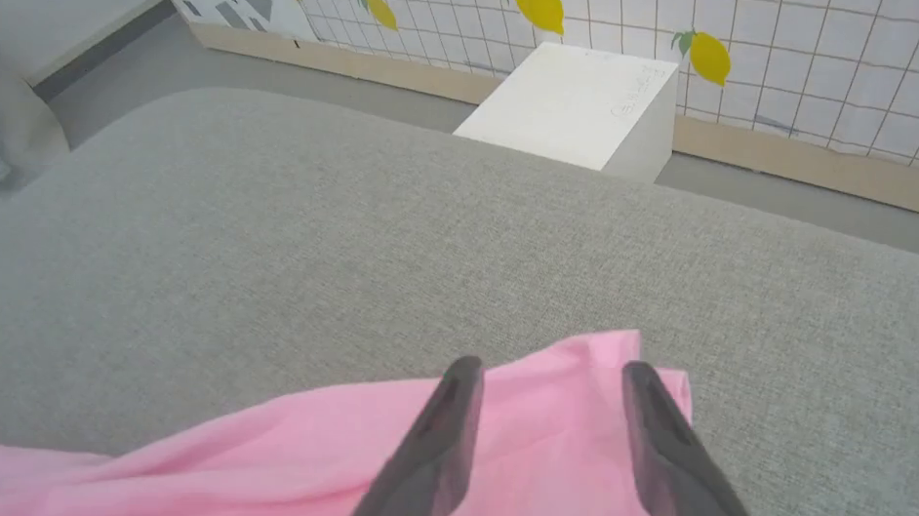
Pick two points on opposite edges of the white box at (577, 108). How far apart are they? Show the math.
Physical size: about 24.5 cm
Edges: (491, 94), (673, 124)
Size in pixels = sqrt((673 - 491)^2 + (124 - 94)^2) = 184 px
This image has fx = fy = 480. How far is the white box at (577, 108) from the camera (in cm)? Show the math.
Distance from the camera = focal length * physical size / size in pixels = 480 * 24.5 / 184 = 63.9 cm
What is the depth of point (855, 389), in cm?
14.0
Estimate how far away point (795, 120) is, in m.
0.573
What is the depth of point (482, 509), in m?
0.134
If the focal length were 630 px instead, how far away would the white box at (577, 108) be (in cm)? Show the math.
Distance from the camera = focal length * physical size / size in pixels = 630 * 24.5 / 184 = 83.9 cm
